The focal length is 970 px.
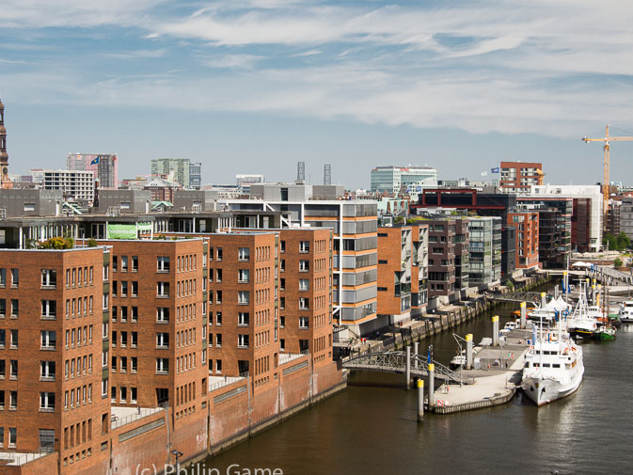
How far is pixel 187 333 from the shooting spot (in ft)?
259

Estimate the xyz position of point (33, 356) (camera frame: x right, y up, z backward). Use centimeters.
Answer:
(-1839, -776, -6241)

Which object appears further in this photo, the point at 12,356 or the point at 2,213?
the point at 2,213

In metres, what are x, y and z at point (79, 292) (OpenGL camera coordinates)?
(-15.73, -3.62, -63.84)

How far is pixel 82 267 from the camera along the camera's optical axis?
64.3 m

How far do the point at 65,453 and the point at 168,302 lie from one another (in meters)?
18.1

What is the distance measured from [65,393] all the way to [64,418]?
155 centimetres

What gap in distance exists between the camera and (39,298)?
205ft

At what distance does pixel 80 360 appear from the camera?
6410 cm

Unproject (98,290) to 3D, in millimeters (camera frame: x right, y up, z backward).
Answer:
(-14992, -3620, -66109)

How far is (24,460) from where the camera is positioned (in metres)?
60.0

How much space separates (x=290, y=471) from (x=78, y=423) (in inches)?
857

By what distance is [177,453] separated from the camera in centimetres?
7076

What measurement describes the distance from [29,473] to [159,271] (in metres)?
22.6

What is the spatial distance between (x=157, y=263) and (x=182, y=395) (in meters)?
10.7

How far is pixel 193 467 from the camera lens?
77.3m

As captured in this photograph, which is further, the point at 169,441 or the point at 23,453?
the point at 169,441

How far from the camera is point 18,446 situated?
2440 inches

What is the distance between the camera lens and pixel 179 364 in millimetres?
77227

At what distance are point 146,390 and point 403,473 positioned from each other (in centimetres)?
2216
